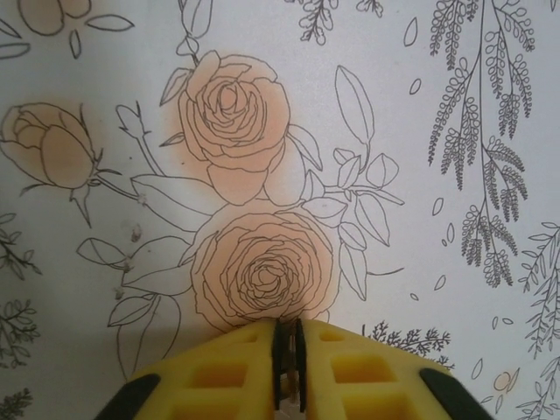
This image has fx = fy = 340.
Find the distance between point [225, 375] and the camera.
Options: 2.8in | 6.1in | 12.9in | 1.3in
2.8in
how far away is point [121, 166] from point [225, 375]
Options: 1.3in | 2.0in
2.0in
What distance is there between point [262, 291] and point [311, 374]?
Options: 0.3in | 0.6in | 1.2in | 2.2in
1.2in
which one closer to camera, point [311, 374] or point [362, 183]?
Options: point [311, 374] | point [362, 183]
point [311, 374]
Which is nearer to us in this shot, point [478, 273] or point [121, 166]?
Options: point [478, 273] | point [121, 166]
point [121, 166]
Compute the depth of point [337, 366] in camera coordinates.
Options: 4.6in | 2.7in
2.7in
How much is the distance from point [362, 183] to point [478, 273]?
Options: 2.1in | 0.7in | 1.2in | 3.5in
2.1in
